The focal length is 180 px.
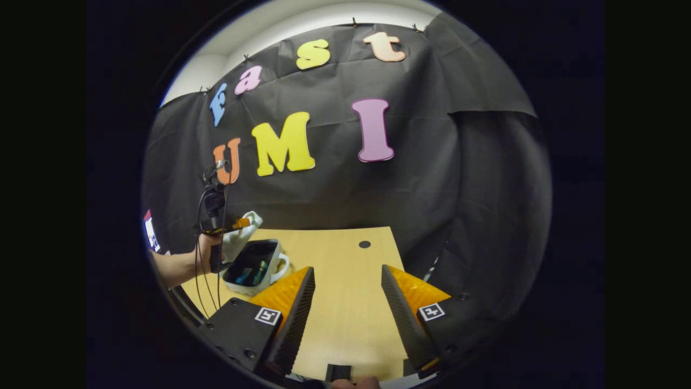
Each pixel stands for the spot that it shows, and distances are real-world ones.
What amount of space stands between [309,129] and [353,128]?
0.721ft

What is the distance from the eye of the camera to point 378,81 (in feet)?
2.108

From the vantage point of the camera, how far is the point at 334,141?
797 mm

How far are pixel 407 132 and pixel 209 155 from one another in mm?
1269

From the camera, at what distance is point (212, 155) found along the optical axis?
3.079 feet

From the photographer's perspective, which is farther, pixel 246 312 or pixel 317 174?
pixel 317 174

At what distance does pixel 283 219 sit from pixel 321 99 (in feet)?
2.561

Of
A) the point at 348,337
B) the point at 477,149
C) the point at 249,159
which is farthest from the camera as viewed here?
the point at 249,159

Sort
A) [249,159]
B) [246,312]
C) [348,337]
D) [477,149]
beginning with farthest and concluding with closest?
[249,159] > [477,149] > [348,337] > [246,312]

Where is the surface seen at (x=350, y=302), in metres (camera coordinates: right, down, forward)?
(0.027, 0.352, 0.522)

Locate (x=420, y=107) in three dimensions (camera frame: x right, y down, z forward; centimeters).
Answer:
(38.7, -57.3, 67.6)

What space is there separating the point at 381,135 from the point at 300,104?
1.489 ft

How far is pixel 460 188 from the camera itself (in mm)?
835

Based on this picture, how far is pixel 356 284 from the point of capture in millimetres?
602

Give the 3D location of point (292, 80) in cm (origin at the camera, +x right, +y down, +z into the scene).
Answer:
(-26.5, -79.6, 68.3)

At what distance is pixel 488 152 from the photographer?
0.572 meters

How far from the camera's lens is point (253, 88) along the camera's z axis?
713 millimetres

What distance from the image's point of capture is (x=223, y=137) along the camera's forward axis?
0.873 metres

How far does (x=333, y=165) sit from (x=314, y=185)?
0.490ft

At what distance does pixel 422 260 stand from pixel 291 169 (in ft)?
3.345

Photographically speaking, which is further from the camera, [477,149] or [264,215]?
[264,215]

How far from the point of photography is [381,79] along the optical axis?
63.4 cm
